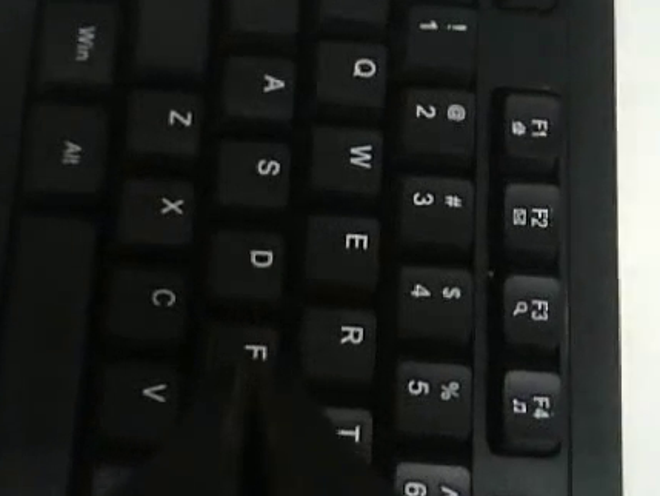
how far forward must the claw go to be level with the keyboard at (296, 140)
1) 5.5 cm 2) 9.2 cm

1

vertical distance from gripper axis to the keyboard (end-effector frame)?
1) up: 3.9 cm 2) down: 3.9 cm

1

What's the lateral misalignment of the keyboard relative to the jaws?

right: 1.0 cm

